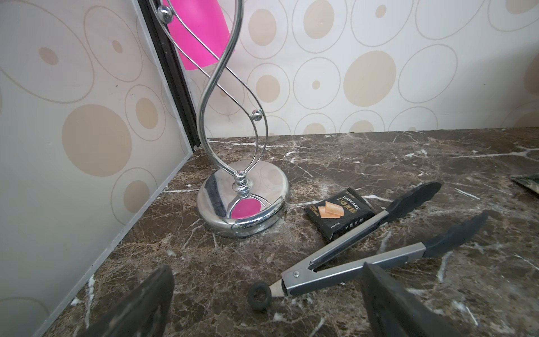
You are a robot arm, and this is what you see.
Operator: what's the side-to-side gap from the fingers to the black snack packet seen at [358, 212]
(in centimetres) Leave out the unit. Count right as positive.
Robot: 11.4
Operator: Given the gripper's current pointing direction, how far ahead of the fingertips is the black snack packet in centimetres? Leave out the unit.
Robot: 12.4
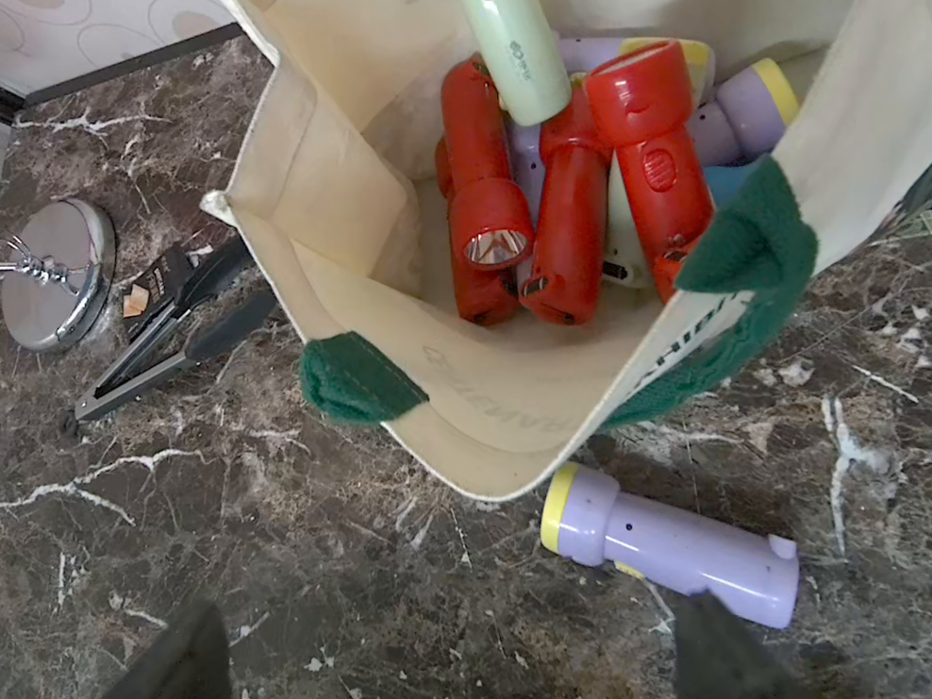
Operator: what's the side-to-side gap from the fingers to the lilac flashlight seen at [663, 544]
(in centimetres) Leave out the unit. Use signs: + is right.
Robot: 10.4
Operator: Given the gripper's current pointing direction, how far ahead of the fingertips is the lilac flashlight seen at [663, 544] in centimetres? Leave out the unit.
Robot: 16.3
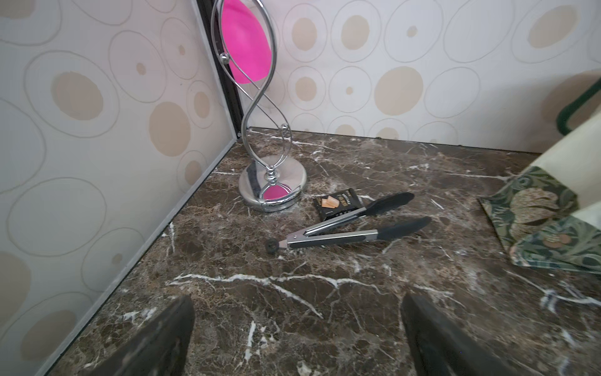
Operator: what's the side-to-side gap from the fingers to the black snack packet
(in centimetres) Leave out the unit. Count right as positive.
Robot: 6.7
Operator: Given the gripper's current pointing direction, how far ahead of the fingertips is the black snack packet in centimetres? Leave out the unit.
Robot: 26.4
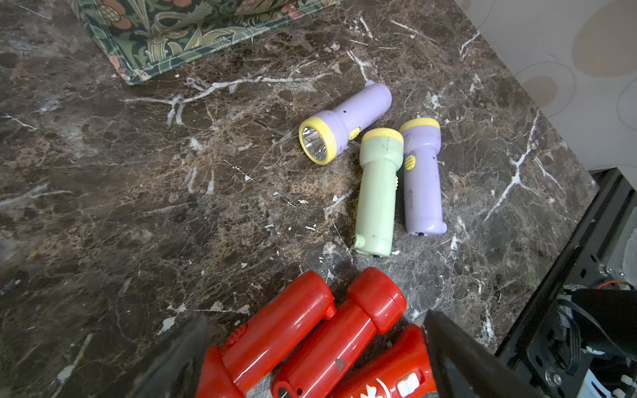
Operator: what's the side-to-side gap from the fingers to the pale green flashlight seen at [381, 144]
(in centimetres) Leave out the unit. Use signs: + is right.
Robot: 6.7
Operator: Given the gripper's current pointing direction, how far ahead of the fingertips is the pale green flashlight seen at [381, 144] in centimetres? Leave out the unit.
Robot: 16.2
